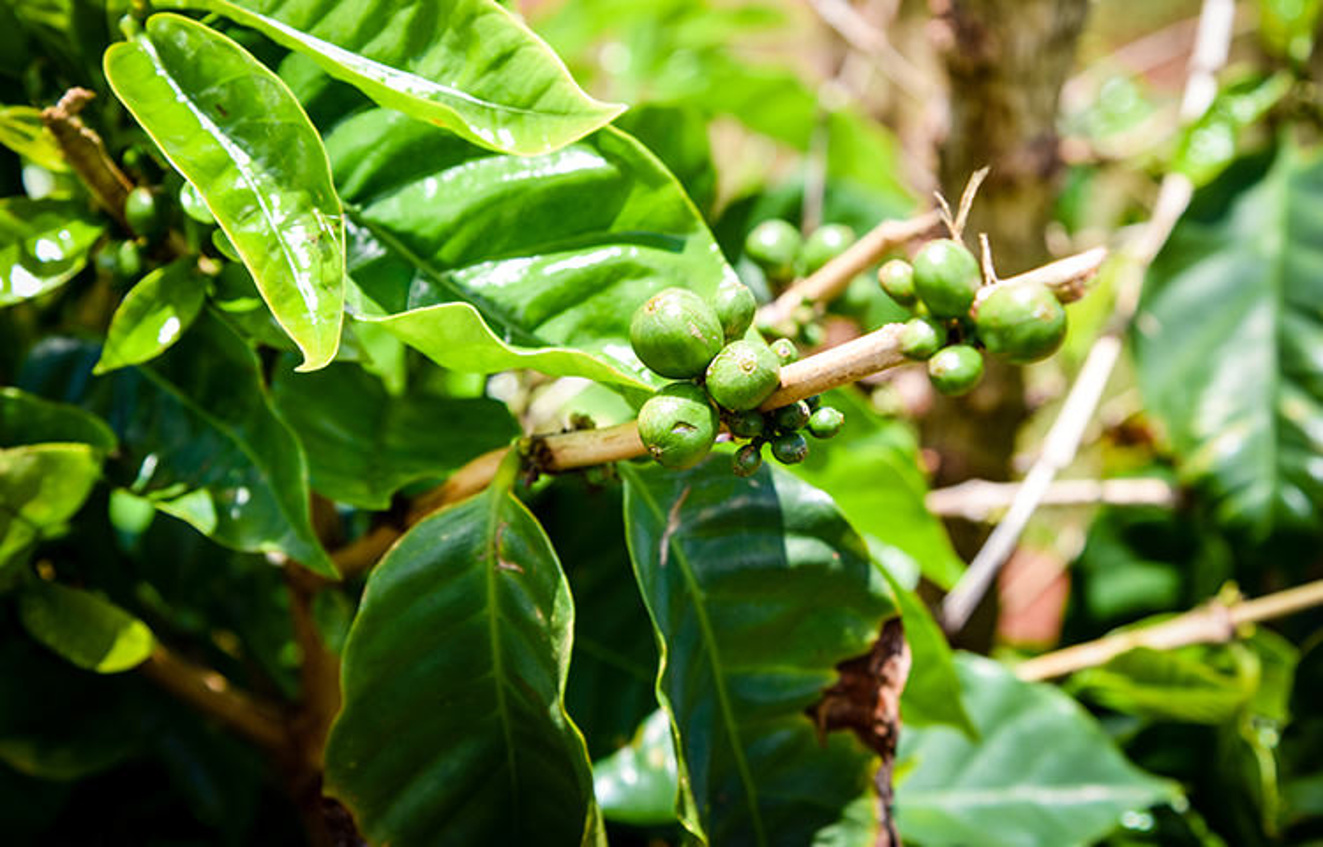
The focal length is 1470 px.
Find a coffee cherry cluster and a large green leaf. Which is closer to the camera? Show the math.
Coffee cherry cluster: at (718, 382), depth: about 21.0 cm
Large green leaf: at (514, 247), depth: about 25.3 cm
Comparison: 21.0 < 25.3
Answer: coffee cherry cluster
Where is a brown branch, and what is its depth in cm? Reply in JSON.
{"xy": [628, 434], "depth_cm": 23.4}
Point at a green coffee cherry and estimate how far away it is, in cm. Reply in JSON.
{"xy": [676, 334], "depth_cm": 21.1}
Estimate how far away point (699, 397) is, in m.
0.21
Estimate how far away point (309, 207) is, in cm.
22.4
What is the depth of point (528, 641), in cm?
25.2
